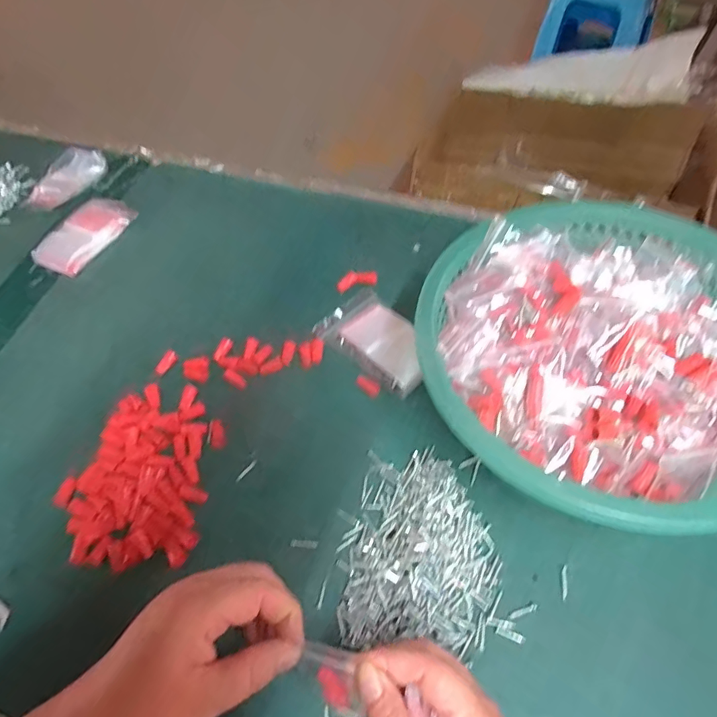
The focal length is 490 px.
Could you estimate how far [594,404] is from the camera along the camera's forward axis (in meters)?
0.315

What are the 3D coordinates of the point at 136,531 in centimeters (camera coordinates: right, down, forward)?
(-17.0, 13.3, 37.9)

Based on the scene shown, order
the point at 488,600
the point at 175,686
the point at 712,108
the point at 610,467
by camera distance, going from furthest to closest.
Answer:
the point at 712,108 → the point at 488,600 → the point at 610,467 → the point at 175,686

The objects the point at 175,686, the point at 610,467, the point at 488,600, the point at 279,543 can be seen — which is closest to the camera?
the point at 175,686

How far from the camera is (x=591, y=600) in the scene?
32.6 cm

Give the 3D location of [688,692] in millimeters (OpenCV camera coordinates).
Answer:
(203, 206, 292)

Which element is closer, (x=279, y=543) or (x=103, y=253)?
(x=279, y=543)

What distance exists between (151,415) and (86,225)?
0.293m

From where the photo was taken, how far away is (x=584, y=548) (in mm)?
349

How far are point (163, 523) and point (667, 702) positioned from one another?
1.183 feet

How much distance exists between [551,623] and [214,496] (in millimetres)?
266

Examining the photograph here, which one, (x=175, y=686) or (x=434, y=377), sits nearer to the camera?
(x=175, y=686)

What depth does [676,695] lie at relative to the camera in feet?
0.955

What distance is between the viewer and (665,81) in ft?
3.757

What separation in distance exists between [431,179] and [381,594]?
100.7 cm

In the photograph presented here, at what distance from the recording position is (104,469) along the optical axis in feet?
1.350

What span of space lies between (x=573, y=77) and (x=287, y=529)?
1326 millimetres

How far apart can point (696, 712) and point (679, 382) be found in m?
0.204

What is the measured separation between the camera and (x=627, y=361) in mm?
326

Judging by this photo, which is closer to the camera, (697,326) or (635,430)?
(635,430)

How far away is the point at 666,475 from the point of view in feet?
1.027

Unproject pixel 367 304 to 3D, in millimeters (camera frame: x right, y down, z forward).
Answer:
(10, -54, 493)

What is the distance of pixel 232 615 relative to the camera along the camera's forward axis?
249mm
